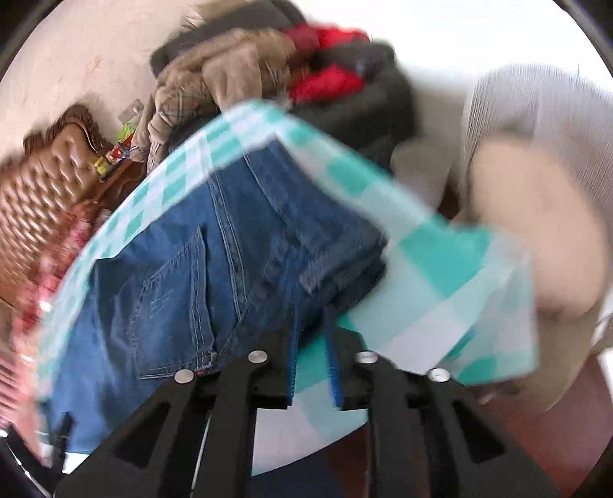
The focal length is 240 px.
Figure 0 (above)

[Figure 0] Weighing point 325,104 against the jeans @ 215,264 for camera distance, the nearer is the jeans @ 215,264.
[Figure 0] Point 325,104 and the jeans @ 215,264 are 0.694 m apart.
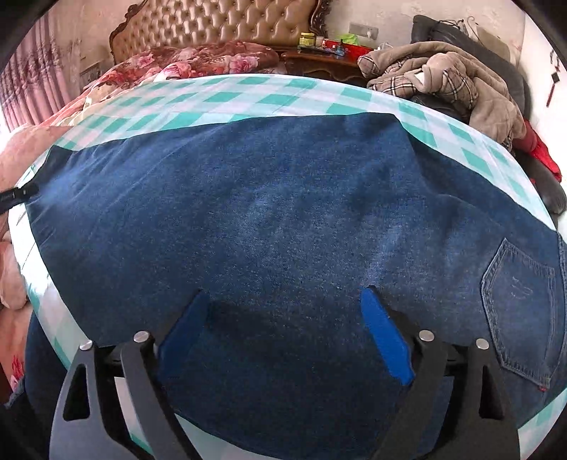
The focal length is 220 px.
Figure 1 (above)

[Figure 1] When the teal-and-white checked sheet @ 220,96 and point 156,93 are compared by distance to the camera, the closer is the teal-and-white checked sheet @ 220,96.
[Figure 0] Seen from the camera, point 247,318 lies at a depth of 0.148 m.
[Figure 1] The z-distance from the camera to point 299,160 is 0.166 m.
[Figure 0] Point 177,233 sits 0.213 m from the camera.
